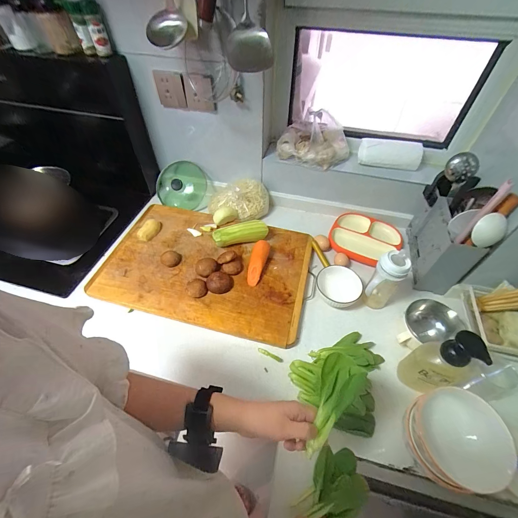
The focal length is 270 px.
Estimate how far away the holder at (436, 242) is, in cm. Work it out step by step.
Edge pixels: (421, 200), (475, 265)
Real size ~ 22.7 cm
Size in the image = sqrt((475 - 421)**2 + (265 - 200)**2) = 85 px
Depth = focal length * real size / size in the image = 270 * 22.7 / 85 = 72.1 cm
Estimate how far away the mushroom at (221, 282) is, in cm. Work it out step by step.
Edge pixels: (206, 282), (233, 282)
Real size ~ 7.2 cm
Size in the image = 233 - 206 = 27 px
Depth = focal length * real size / size in the image = 270 * 7.2 / 27 = 72.0 cm
